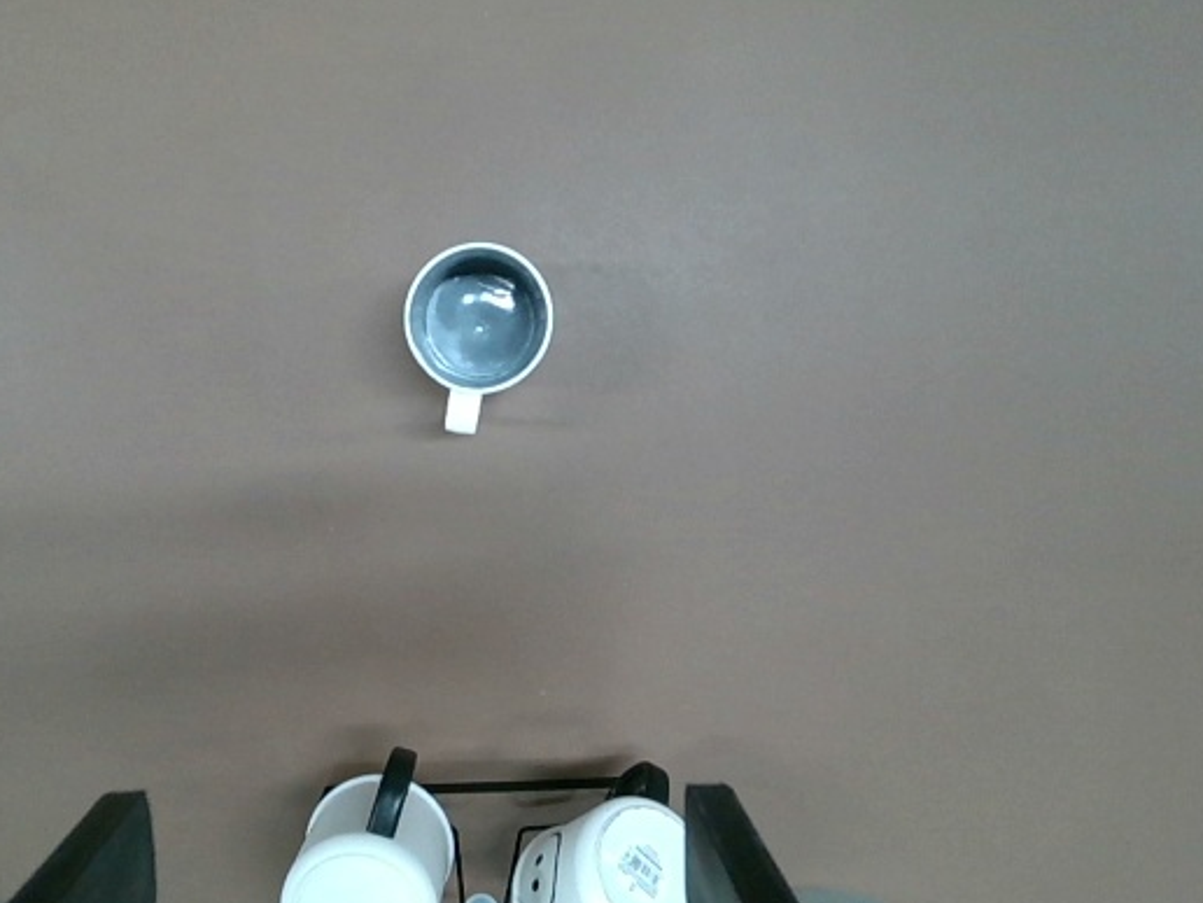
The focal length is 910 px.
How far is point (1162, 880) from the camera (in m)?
0.638
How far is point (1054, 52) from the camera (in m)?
0.565
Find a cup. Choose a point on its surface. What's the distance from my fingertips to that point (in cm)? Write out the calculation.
Where the fingertips would meet: pixel (419, 803), depth ≈ 16.4 cm
Cup: pixel (362, 892), depth ≈ 48.3 cm
Ahead = object depth − fingertip depth = 48.3 − 16.4 = 31.9 cm
Right of the fingertips ≈ -5.2 cm
Down from the fingertips ≈ 16.5 cm
Straight-line distance = √(ahead² + right² + down²) = √(31.9² + (-5.2)² + 16.5²) = 36.3 cm
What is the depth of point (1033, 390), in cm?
59.4
